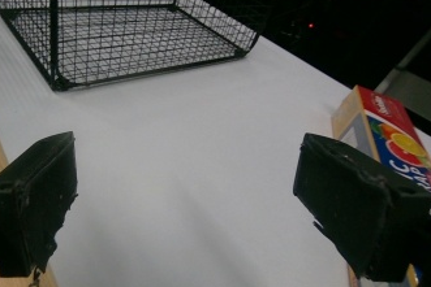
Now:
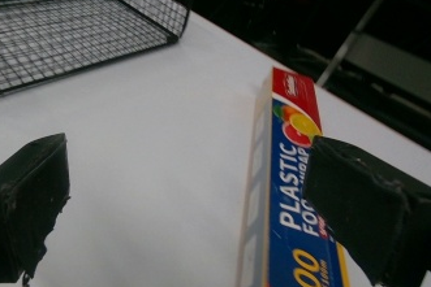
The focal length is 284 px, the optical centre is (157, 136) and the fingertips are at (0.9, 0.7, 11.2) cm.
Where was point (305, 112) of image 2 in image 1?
[404, 132]
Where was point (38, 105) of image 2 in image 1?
[121, 100]
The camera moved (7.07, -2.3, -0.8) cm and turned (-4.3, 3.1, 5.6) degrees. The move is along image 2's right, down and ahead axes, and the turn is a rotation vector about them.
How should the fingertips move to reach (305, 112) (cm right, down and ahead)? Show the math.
In image 1: (404, 132)
Lens distortion: small
With the camera's turn undone = (404, 132) rotated by (4.3, -3.1, -5.6) degrees = (377, 89)
Parallax in x = 377 - 305 = 72 px
Pixels from centre = 377 - 157 = 220 px
Depth = (focal length × move right - pixels from centre × move ahead) / parallax = (284 × 7.07 - 220 × (-0.8)) / 72 = (2007.88 - (-176)) / 72 = 2183.88 / 72 = 30.3 cm
Right of the camera ≈ 15.9 cm
Down from the camera ≈ -2.6 cm
Offset = (right, down, depth) - fingertips = (15.9, -2.6, 30.3) - (0.9, 0.7, 11.2) = (15.0, -3.3, 19.1) cm
Between the fingers? no
